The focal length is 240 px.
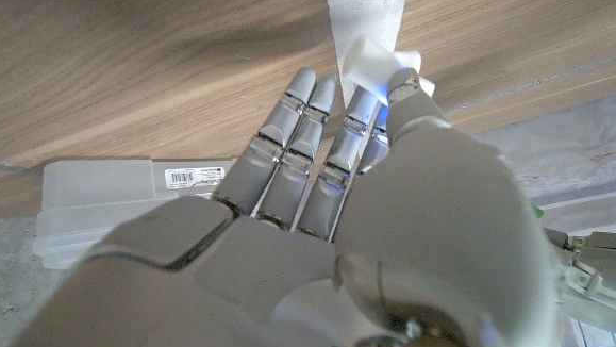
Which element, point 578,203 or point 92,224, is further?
point 578,203

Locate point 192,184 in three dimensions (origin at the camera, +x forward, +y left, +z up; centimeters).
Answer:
(33.8, 16.0, -1.5)

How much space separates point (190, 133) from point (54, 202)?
14.4 centimetres

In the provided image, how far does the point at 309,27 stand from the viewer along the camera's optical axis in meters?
0.173

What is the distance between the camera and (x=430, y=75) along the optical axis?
0.889 feet

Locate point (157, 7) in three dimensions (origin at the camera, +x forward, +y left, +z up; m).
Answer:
(0.141, 0.084, 0.086)

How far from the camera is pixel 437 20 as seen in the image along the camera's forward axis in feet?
0.627

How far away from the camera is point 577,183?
1.738 feet

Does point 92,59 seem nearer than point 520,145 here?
Yes

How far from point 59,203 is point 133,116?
0.125 m

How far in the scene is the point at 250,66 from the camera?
0.653 ft

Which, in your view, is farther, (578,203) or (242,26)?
(578,203)

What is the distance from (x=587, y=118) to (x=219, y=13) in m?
0.860

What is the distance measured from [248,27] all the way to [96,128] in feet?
0.603

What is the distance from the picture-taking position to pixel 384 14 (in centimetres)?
17.4

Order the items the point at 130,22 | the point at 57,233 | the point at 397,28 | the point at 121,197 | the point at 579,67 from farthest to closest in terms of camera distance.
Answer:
the point at 579,67, the point at 121,197, the point at 57,233, the point at 397,28, the point at 130,22

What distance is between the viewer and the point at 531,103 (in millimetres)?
466

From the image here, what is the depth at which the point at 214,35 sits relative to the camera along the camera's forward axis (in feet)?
0.540

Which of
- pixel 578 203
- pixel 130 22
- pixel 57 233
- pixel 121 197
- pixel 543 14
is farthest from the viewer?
pixel 578 203

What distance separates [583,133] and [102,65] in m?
0.910

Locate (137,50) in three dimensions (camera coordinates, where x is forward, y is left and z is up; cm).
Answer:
(16.5, 11.1, 7.4)

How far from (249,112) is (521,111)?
0.587 m

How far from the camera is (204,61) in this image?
185mm
